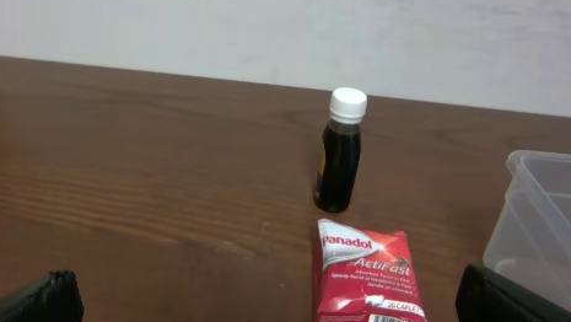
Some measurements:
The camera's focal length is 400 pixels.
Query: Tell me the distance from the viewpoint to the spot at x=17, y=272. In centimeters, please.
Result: 28.8 centimeters.
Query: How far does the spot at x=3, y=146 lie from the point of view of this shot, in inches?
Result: 16.5 inches.
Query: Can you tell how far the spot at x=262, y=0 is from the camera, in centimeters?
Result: 53.4 centimeters.
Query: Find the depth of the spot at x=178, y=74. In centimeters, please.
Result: 61.3 centimeters.
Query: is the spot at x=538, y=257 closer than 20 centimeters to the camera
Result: No.
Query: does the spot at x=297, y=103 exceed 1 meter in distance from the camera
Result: No.
